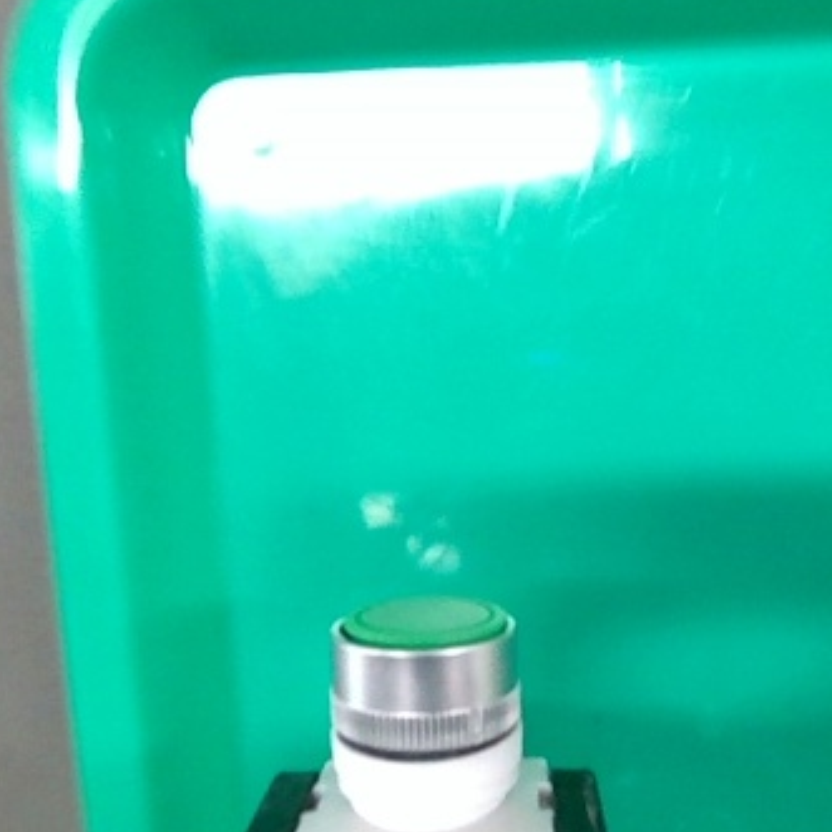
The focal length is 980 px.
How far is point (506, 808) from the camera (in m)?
0.14
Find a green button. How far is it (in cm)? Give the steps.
Position in the image: (436, 622)
Endpoints: (343, 630), (505, 616)
Size in the image = sqrt((505 - 343)**2 + (630 - 616)**2) = 163 px
Physical size ~ 2.5 cm
Depth = focal length * physical size / size in the image = 980 * 2.5 / 163 = 15.0 cm
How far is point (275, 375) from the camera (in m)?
0.21
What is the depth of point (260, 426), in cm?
21.5
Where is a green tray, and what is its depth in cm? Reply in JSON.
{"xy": [767, 290], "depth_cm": 20.2}
